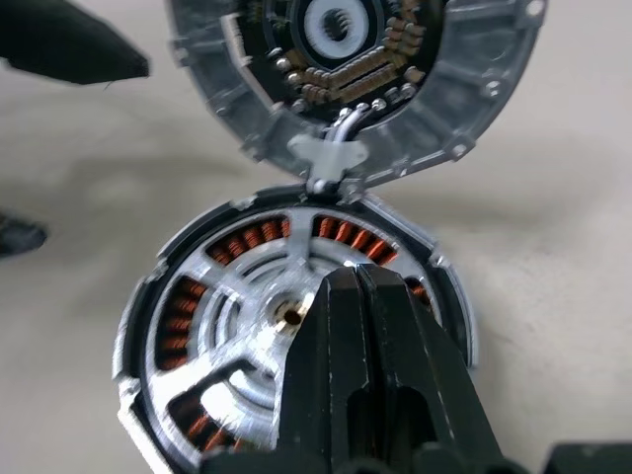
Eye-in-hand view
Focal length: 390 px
Range to pixel (436, 248)? Use a full sentence.
Answer: The camera is separated from pixel (436, 248) by 10.7 centimetres.
What's the depth to the hub at pixel (262, 318)? Use a full sentence.
Answer: The hub at pixel (262, 318) appears at a camera distance of 10.3 centimetres.
Assess if pixel (501, 406) is at a larger distance from the camera than pixel (192, 436). Return a boolean.
Answer: true
Give the depth of pixel (594, 266) relative to the camera. Use a full sentence.
Answer: From where the picture was taken, pixel (594, 266) is about 13.6 centimetres away.
Of pixel (154, 453) and pixel (439, 363), is the latter farther from the camera? Return a boolean.
Answer: false
